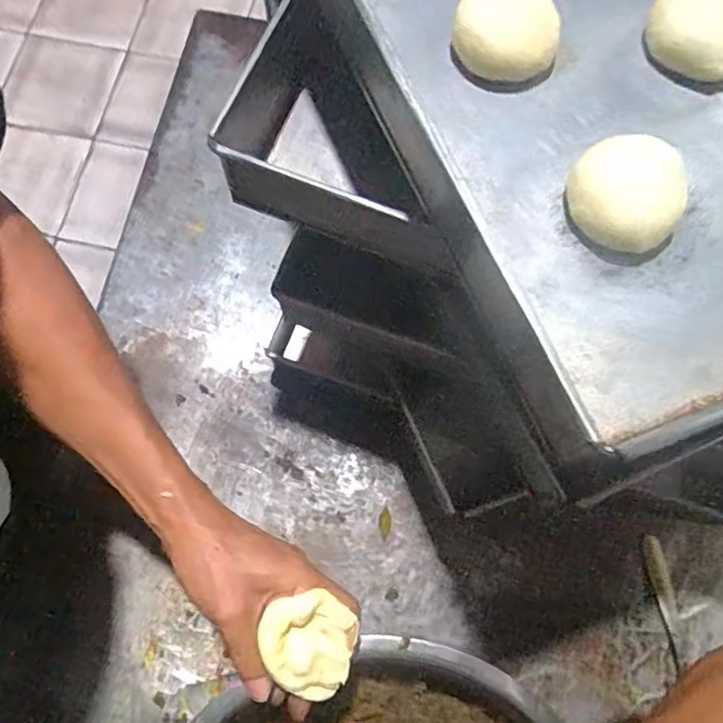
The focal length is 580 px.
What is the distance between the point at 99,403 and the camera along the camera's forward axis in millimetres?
360

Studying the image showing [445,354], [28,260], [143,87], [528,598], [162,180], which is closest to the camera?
[28,260]

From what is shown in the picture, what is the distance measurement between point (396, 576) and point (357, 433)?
14.1cm

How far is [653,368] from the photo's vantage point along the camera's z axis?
293 mm

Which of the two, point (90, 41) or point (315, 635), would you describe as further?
point (90, 41)

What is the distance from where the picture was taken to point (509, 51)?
12.83 inches

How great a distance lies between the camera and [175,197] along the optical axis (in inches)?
25.61

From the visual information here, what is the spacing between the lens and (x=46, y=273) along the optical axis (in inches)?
13.69

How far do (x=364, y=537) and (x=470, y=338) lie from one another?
0.251 metres

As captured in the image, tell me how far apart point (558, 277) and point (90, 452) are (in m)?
0.298

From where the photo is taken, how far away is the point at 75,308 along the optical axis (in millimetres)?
353

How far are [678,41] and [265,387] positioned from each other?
422mm

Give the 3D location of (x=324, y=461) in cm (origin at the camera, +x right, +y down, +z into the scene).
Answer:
(-3.7, 10.0, 57.0)

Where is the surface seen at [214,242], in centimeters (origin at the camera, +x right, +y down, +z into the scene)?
(-16.2, -12.9, 64.1)

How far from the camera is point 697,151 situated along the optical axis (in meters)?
0.326

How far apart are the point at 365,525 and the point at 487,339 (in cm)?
25.3

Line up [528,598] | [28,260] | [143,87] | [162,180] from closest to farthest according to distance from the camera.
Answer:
[28,260], [528,598], [162,180], [143,87]

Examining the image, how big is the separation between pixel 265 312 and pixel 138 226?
17.2 cm

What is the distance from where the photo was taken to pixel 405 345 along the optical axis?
1.386 ft

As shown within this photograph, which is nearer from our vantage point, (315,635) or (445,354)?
(315,635)

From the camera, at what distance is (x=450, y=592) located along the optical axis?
53.3 centimetres

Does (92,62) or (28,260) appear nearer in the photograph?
(28,260)

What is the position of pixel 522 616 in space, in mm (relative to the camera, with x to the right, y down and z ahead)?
(147, 234, 526)
